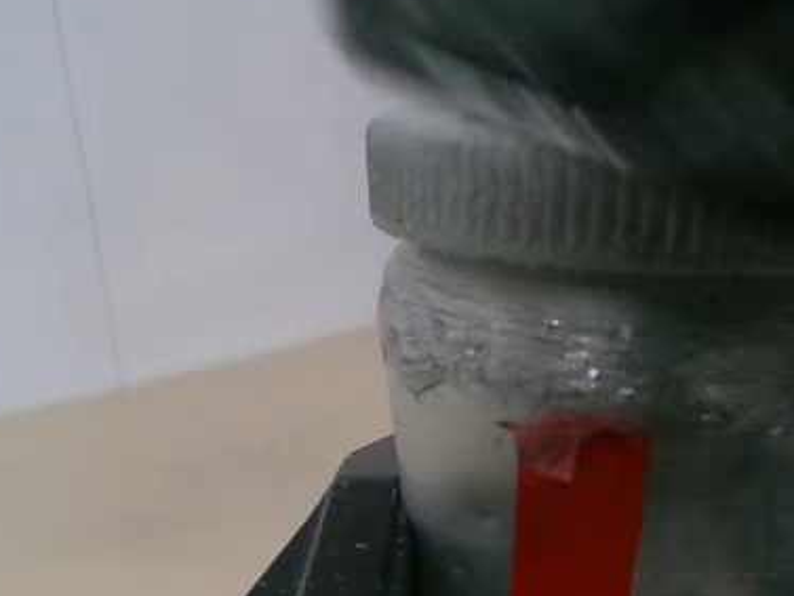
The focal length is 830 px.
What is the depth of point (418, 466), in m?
0.068
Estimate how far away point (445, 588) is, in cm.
7.0
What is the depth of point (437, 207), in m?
0.059
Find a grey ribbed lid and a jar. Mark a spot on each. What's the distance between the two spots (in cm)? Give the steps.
Grey ribbed lid: pixel (462, 188), depth: about 5.7 cm
Jar: pixel (630, 373), depth: about 5.7 cm
Gap across the image: about 1.7 cm
Depth gap = 5.7 - 5.7 = 0.0 cm
Straight-line distance = sqrt(gap across the image^2 + depth gap^2) = sqrt(1.7^2 + 0.0^2) = 1.7 cm
